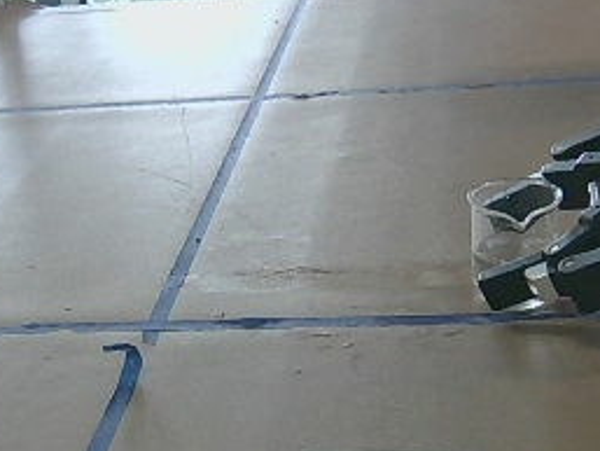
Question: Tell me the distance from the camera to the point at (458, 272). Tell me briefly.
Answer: Roughly 63.9cm from the viewpoint.

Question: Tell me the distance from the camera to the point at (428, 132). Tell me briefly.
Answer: Roughly 86.1cm from the viewpoint.

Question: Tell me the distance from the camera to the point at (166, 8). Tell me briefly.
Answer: Roughly 132.0cm from the viewpoint.

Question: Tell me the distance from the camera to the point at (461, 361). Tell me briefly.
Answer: Roughly 55.1cm from the viewpoint.

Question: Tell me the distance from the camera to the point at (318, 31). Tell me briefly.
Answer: Roughly 115.7cm from the viewpoint.

